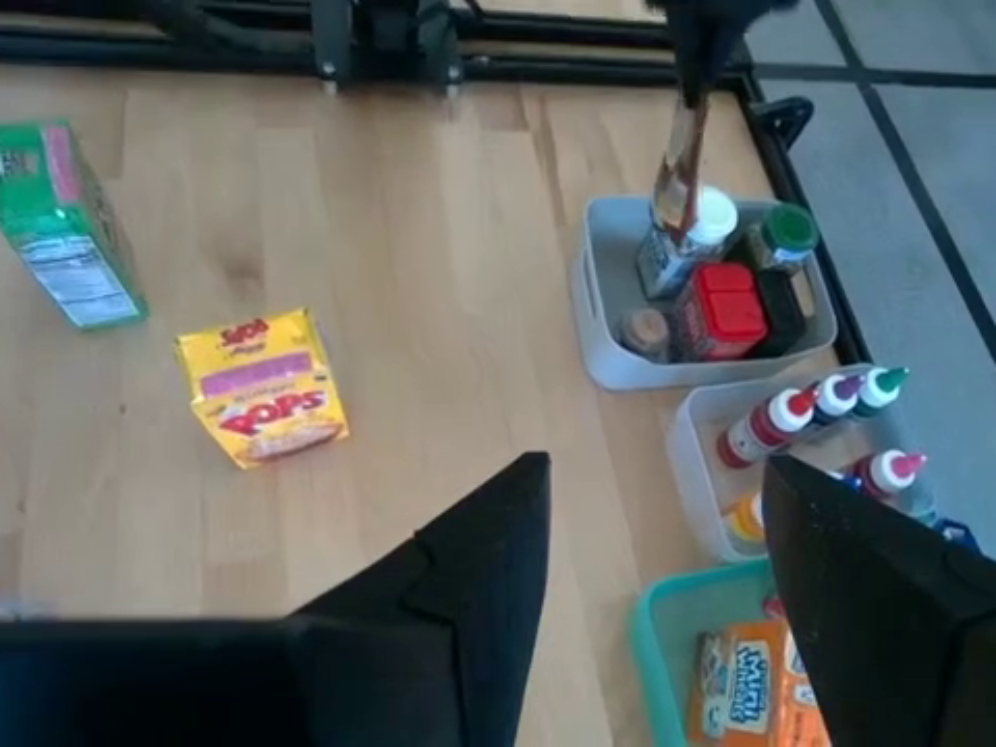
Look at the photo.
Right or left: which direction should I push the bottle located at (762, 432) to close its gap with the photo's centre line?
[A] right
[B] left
[B]
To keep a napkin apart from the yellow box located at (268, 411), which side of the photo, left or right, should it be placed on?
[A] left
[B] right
[B]
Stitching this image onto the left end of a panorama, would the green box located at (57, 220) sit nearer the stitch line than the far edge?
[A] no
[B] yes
[A]
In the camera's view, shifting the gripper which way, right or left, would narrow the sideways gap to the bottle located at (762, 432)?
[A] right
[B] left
[A]
